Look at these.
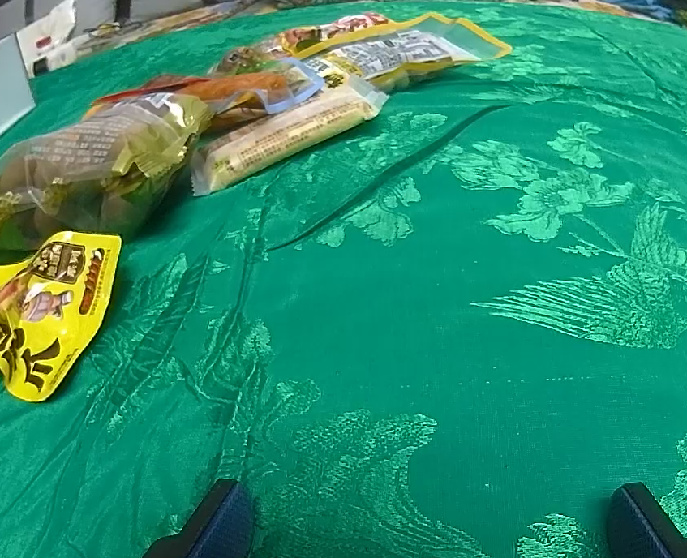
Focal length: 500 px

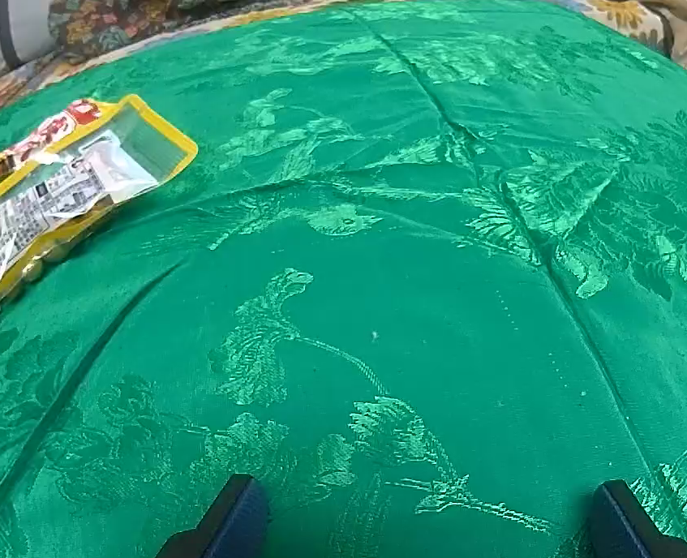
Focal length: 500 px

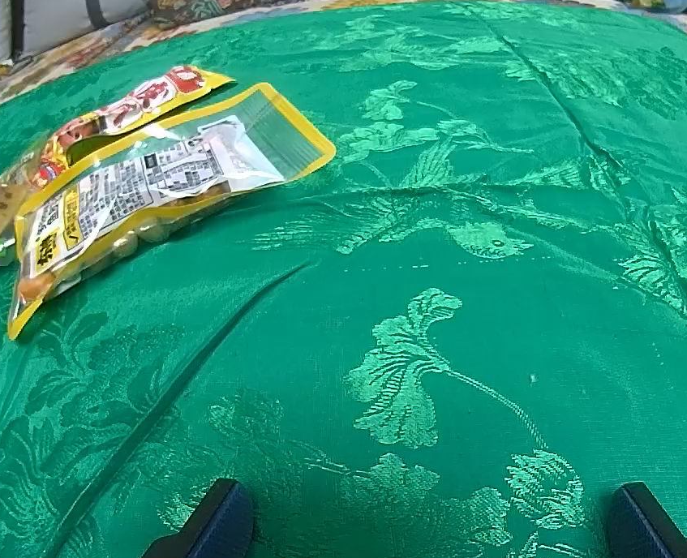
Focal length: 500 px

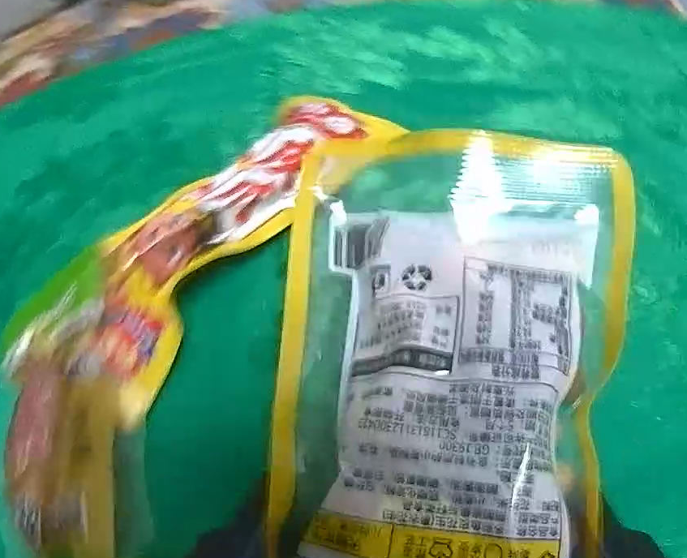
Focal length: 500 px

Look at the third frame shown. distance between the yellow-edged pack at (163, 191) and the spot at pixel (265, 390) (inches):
4
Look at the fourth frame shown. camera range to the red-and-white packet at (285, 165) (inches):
7
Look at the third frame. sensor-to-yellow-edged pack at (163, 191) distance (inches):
8
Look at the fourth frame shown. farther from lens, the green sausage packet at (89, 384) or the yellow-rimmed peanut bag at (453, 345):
green sausage packet
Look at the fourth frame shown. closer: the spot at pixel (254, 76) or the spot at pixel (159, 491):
spot at pixel (159, 491)
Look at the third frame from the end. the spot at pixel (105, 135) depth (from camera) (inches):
10
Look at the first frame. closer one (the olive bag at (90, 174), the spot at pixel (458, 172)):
olive bag at (90, 174)
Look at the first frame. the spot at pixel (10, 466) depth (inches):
5
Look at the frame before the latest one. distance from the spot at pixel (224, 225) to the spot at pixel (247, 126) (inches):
2
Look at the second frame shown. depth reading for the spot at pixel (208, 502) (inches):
5
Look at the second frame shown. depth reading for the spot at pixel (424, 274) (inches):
7
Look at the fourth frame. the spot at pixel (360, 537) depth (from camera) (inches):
4
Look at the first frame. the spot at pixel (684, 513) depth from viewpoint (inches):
4
